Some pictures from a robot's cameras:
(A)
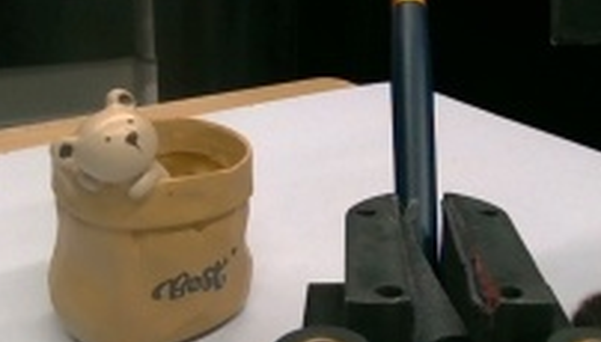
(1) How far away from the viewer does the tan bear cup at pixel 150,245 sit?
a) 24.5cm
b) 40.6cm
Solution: a
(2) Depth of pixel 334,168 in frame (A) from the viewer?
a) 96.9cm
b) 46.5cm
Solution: b
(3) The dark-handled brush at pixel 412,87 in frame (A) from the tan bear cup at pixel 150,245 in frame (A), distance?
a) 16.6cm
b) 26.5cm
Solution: a
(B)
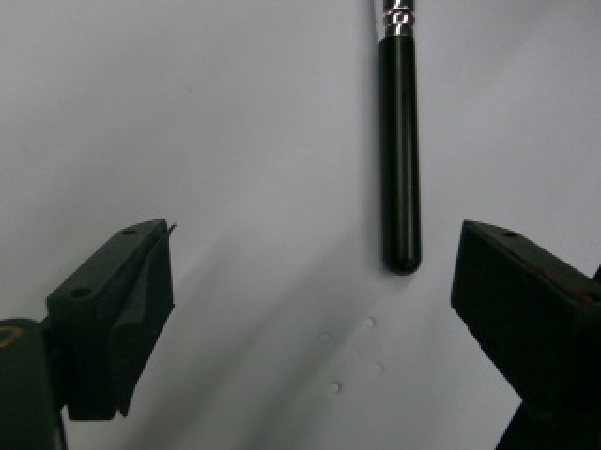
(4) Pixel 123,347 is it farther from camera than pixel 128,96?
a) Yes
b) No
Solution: b
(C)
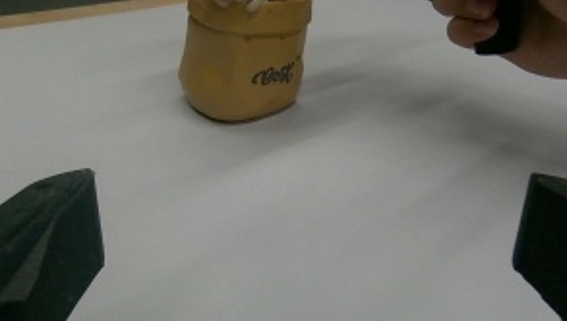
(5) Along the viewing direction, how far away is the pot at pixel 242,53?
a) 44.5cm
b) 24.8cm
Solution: b
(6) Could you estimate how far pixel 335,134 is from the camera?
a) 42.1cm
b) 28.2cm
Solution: b
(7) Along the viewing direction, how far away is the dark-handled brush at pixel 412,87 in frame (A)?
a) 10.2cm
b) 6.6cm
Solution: a
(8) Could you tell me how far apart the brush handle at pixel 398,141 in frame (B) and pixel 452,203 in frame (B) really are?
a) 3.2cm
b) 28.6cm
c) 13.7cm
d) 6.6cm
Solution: a
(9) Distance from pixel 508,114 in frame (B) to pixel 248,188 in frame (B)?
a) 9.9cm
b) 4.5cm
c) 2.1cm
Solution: a
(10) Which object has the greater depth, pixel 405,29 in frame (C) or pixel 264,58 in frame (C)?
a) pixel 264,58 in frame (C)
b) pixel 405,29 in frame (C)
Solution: b
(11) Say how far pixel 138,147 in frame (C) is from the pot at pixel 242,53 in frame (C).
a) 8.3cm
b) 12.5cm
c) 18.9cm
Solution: a
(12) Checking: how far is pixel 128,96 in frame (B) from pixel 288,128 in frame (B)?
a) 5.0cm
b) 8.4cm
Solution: a
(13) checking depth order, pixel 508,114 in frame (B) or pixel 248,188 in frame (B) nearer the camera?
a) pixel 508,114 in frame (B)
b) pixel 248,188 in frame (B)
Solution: b
